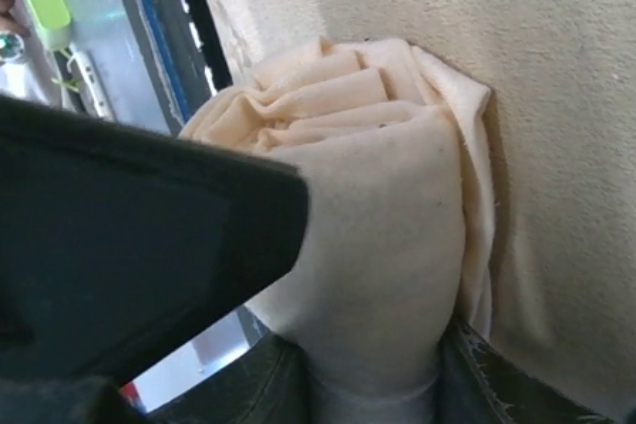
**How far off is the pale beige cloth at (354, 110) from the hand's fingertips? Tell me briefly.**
Right now, the pale beige cloth at (354, 110) is 5.5 centimetres from the gripper tips.

